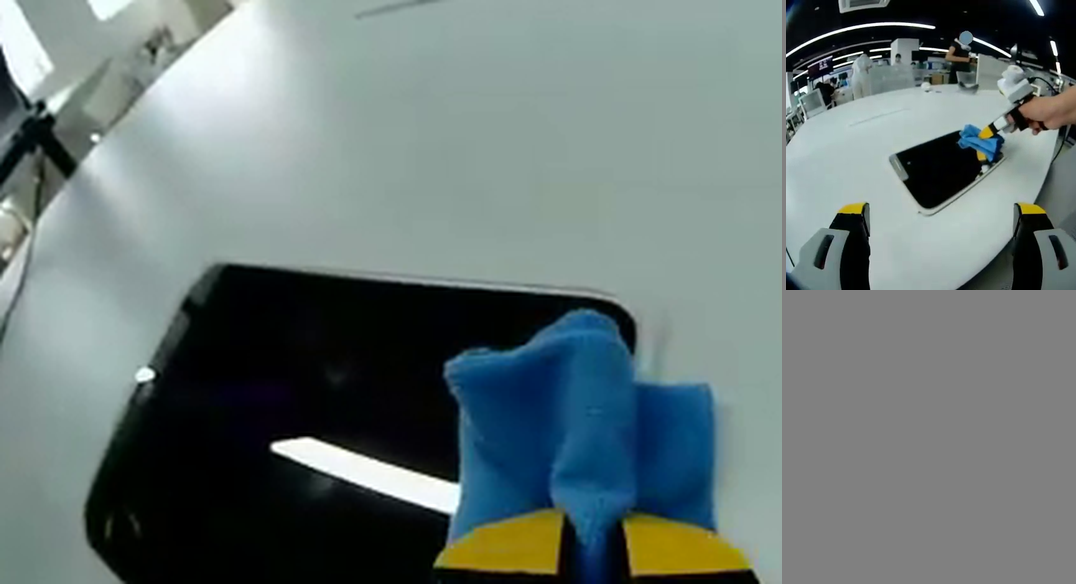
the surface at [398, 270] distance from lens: 21.9 cm
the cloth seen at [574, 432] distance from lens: 11.1 cm
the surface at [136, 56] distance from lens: 439.0 cm
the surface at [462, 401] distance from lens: 13.1 cm
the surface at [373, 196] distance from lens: 26.0 cm
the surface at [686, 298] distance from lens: 15.0 cm
